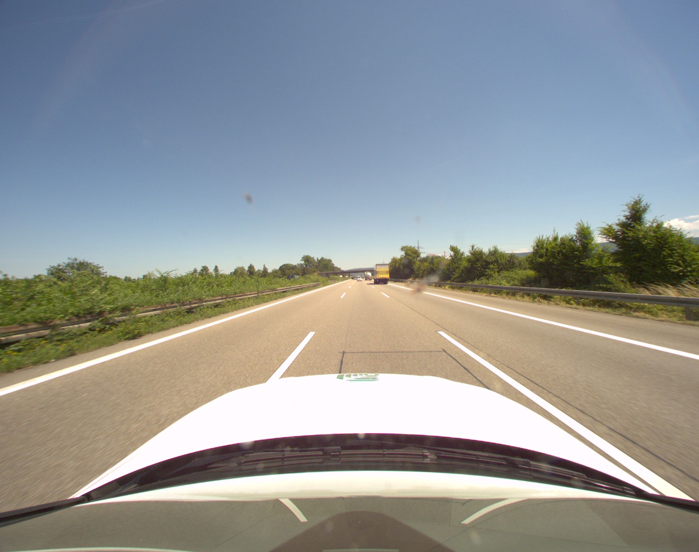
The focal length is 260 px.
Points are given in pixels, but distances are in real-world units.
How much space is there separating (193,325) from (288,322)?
10.1ft

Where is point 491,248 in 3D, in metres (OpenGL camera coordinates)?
(14.88, 2.84, -28.36)

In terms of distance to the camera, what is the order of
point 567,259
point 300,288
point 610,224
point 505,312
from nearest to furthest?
point 505,312
point 610,224
point 567,259
point 300,288

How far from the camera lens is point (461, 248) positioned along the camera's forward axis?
35208 mm

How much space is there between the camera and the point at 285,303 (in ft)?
50.4

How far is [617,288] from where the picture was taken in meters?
12.5

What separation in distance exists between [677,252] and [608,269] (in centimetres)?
396

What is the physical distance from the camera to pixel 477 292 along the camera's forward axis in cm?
2202

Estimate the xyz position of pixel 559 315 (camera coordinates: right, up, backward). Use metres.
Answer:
(7.44, -1.47, -9.48)

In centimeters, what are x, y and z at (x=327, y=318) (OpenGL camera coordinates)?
(-96, -159, -945)

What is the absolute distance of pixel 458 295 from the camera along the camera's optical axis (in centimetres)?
1989

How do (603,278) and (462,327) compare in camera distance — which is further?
(603,278)

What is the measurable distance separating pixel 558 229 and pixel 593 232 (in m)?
3.14

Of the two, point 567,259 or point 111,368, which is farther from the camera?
point 567,259

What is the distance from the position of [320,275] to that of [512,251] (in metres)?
34.8

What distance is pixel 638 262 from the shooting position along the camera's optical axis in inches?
496

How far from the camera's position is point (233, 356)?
5.08 metres

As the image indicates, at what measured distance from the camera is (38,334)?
16.9ft

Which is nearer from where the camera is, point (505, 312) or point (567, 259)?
point (505, 312)

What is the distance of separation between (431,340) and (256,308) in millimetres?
9679

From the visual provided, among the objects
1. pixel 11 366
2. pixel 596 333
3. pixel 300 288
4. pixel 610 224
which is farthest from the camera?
pixel 300 288

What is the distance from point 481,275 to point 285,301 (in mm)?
21621

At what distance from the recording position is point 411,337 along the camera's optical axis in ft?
21.3
